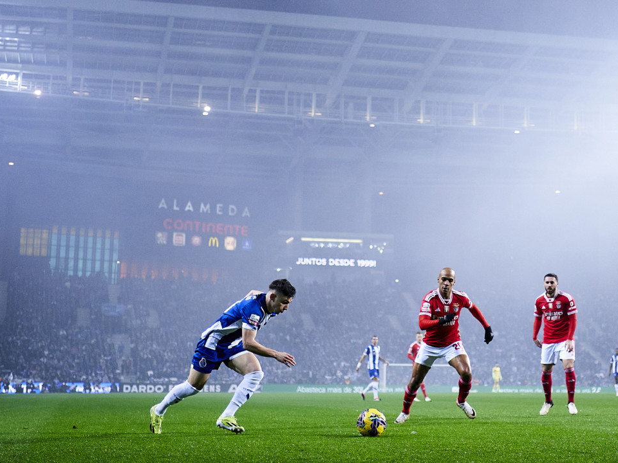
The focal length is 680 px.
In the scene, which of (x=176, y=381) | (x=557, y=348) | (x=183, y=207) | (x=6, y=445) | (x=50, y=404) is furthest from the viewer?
(x=183, y=207)

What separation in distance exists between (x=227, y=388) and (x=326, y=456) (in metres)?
31.1

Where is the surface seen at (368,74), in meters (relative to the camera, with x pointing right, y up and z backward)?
(4.06, 10.74, -46.23)

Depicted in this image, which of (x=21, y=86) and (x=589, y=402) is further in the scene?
(x=21, y=86)

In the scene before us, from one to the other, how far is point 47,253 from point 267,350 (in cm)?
4545

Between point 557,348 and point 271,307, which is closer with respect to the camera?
point 271,307

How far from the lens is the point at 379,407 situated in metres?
18.6

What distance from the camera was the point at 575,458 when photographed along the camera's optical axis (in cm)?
661

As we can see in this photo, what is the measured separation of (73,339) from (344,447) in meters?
35.1

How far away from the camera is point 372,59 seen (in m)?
44.6

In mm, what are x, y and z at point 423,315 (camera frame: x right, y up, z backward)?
(1802, -1318, -10630)

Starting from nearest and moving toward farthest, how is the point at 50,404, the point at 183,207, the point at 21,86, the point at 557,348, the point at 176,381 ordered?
the point at 557,348 < the point at 50,404 < the point at 176,381 < the point at 21,86 < the point at 183,207

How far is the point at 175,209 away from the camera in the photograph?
53157 millimetres

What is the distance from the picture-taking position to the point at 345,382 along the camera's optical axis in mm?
39881

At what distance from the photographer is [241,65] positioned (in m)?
45.0

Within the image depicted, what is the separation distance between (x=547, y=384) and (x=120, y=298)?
37520 mm

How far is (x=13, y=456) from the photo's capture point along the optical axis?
22.6 ft

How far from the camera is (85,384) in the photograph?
114 ft

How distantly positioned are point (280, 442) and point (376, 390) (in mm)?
15740

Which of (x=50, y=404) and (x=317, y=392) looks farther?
(x=317, y=392)

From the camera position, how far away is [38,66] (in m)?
45.1

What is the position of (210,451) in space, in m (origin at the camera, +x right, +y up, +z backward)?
(-1.04, -2.34, -7.18)

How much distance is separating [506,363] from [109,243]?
2979 centimetres
